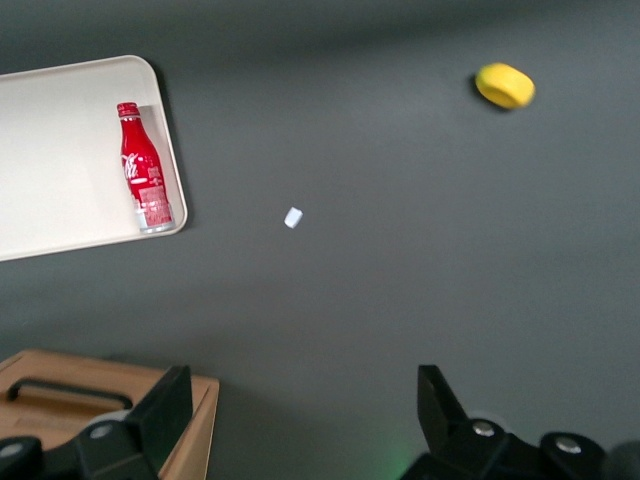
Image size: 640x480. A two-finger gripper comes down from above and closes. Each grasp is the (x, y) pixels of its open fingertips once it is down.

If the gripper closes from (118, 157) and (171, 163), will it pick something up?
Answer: Yes

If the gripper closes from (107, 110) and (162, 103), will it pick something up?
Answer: No

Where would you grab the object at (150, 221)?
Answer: [[124, 184], [172, 163]]

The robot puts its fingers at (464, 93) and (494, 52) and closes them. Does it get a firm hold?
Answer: No

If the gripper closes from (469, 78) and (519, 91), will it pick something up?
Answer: No

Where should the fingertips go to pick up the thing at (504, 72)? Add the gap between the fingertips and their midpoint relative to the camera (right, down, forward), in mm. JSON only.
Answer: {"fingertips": [[485, 113], [517, 61]], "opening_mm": 84, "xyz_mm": [264, -228, 569]}

